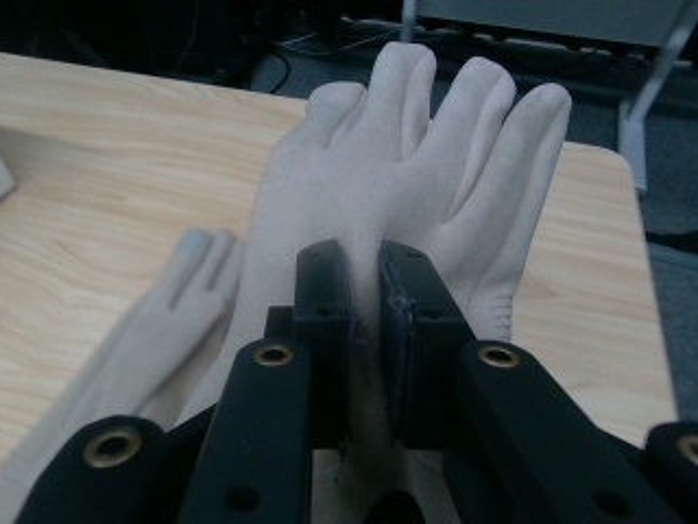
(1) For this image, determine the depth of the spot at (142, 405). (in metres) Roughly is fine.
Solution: Its depth is about 0.24 m.
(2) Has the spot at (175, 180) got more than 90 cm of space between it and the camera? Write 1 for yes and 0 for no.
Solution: 0
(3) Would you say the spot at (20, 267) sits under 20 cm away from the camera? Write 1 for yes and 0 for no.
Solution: 0
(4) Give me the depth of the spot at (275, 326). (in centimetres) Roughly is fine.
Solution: That's 8 cm.
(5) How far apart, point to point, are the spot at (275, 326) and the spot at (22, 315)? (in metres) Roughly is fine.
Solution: Best guess: 0.29 m.
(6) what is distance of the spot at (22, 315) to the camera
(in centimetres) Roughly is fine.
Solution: The spot at (22, 315) sits about 29 cm away.
